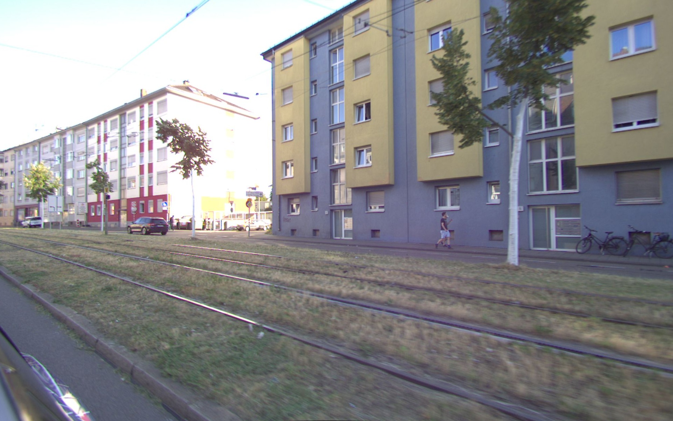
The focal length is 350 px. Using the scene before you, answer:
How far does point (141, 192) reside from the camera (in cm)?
4403

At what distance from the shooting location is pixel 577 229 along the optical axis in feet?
49.4

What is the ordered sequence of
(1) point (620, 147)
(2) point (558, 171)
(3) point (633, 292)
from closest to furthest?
(3) point (633, 292) < (1) point (620, 147) < (2) point (558, 171)

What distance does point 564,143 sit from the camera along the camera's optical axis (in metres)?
15.4

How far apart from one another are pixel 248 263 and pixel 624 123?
49.1 feet

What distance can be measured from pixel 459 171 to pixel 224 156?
3608 cm

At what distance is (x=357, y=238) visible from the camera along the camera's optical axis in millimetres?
22727

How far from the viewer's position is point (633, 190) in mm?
13786

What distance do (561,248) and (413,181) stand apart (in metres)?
7.90

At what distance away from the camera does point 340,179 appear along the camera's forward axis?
24.2 metres

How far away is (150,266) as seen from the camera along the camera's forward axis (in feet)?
29.5

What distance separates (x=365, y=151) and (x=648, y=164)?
525 inches

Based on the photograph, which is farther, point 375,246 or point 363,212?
point 363,212

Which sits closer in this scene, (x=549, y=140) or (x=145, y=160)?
(x=549, y=140)

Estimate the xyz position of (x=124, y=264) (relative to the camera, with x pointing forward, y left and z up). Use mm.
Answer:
(9349, 5538, -1438)

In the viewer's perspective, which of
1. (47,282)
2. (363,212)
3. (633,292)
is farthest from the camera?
(363,212)

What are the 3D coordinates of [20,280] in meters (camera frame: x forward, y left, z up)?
(7.56, 6.73, -1.49)

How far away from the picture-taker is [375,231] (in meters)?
21.8

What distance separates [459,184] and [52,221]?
70179mm

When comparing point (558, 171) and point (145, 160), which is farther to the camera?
point (145, 160)

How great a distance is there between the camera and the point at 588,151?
46.4 feet

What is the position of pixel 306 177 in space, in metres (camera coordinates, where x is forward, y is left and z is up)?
(25.53, 1.83, 2.26)

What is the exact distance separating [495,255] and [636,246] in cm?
488
